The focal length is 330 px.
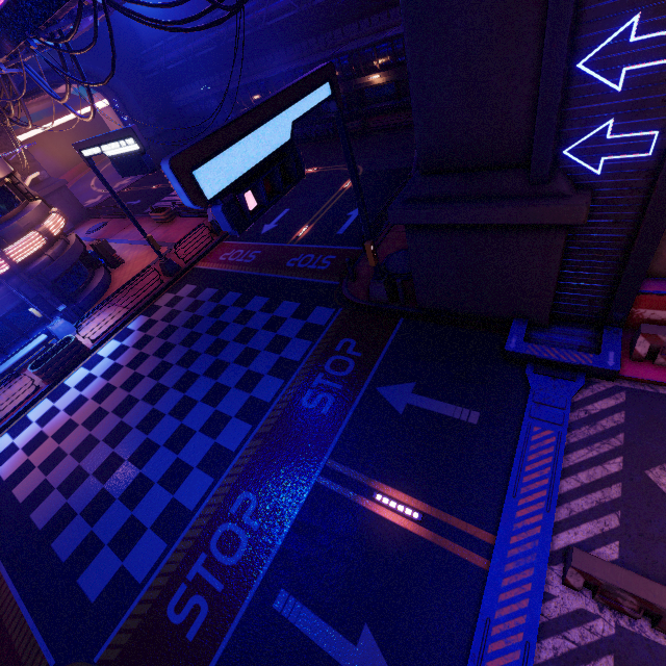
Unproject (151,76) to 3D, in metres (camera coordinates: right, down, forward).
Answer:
(-21.57, -30.48, 39.56)

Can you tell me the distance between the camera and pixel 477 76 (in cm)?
666

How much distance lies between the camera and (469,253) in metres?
9.10

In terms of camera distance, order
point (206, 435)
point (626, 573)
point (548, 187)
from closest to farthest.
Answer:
point (626, 573) → point (548, 187) → point (206, 435)

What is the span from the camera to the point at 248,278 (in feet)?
56.2

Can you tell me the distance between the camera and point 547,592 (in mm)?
6020

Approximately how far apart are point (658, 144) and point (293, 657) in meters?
11.8

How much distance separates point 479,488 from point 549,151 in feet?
23.9

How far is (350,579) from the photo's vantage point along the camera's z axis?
702cm

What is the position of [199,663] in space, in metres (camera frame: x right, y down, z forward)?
(-2.73, 6.74, 6.79)

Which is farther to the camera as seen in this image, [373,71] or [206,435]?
[373,71]

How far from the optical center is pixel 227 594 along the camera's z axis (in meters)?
7.49

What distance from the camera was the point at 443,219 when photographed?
8445mm

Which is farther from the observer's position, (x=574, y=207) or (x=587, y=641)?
(x=574, y=207)

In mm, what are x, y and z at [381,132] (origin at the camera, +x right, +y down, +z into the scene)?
(3967, -16421, 27297)

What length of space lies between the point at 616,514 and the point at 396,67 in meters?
32.7

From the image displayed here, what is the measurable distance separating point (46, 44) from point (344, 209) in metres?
14.4

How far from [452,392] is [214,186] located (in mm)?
7690

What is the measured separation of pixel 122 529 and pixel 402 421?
843 cm

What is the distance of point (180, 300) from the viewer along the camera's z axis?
57.9 ft

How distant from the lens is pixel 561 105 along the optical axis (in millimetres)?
6160

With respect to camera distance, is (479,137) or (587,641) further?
(479,137)

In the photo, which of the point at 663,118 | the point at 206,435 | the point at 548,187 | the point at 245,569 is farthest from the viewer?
the point at 206,435
